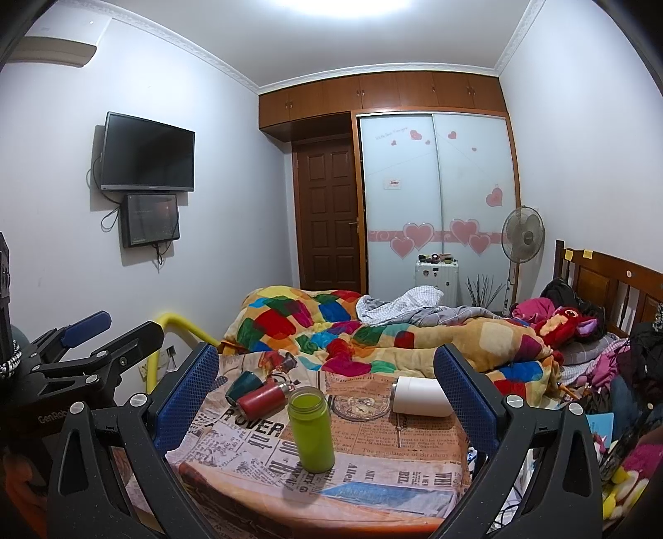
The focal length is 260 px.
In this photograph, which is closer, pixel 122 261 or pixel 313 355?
pixel 313 355

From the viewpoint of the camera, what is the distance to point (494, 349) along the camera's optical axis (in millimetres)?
681

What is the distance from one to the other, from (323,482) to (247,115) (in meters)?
2.765

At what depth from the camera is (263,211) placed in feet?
8.578

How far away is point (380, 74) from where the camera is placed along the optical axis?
1884mm

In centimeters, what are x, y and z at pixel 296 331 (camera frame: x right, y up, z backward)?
(-11.5, -24.0, -105.5)

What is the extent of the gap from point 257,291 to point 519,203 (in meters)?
2.329

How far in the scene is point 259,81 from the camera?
208.0 cm

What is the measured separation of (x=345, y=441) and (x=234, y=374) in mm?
588

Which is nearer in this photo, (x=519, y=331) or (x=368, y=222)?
(x=519, y=331)

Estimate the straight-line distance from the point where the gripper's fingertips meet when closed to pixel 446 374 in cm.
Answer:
6.3

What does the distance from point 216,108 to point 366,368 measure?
2199mm

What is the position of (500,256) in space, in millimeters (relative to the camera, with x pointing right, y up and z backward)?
(1628, 168, -1951)

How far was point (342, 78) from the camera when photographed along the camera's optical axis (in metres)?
2.001

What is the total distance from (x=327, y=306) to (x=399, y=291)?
1.260m

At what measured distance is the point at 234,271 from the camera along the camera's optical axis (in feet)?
6.997

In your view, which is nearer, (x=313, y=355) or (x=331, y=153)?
(x=313, y=355)

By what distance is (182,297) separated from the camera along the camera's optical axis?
1547 mm

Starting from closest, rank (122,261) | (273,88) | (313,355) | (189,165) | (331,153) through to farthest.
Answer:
(313,355) → (122,261) → (189,165) → (273,88) → (331,153)

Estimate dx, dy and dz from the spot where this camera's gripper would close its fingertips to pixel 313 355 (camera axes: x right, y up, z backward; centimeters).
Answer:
(-4.0, -28.2, -83.8)

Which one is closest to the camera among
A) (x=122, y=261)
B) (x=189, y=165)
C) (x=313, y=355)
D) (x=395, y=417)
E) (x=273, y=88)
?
(x=395, y=417)

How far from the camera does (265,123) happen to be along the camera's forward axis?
234.5 cm

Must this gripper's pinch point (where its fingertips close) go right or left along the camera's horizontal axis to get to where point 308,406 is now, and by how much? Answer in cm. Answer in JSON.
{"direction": "left", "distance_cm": 2.3}

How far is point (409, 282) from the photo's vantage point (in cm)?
230.1

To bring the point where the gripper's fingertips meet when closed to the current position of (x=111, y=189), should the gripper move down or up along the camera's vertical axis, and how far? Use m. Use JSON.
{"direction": "up", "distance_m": 0.461}

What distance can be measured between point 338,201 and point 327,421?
112.01 inches

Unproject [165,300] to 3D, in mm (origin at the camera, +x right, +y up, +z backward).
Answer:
(-1000, -167, -1392)
